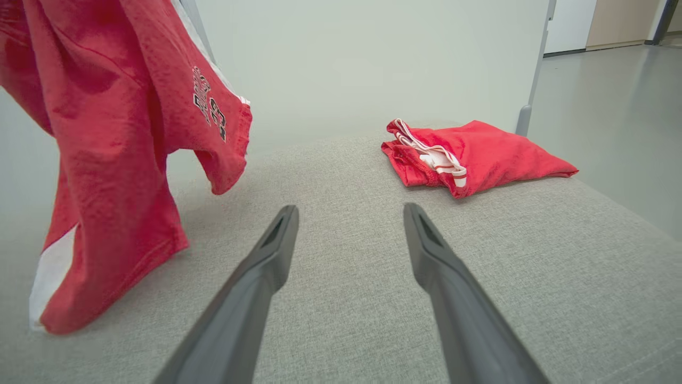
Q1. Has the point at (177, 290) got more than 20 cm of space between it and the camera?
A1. Yes.

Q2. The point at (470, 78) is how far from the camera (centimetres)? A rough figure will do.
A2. Its depth is about 82 cm.

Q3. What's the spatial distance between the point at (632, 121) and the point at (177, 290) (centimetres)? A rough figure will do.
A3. Straight line: 242 cm.

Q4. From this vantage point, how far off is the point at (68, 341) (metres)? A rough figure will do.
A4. About 0.21 m from the camera.

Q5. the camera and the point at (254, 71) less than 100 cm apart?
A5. Yes.

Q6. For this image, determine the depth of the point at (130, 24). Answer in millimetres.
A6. Somewhere near 180 mm.

